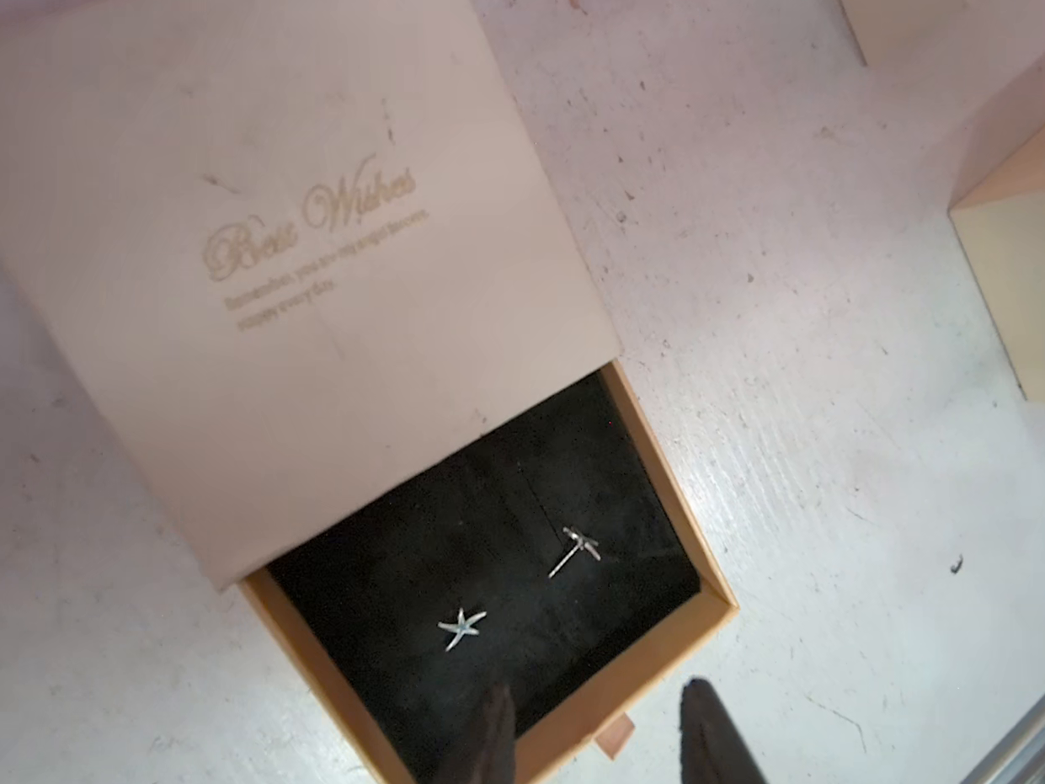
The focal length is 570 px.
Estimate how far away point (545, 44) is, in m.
0.149
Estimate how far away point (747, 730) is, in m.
0.186
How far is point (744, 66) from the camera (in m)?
0.168
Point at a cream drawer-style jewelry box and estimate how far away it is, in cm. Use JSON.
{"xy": [239, 164], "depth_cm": 10.1}
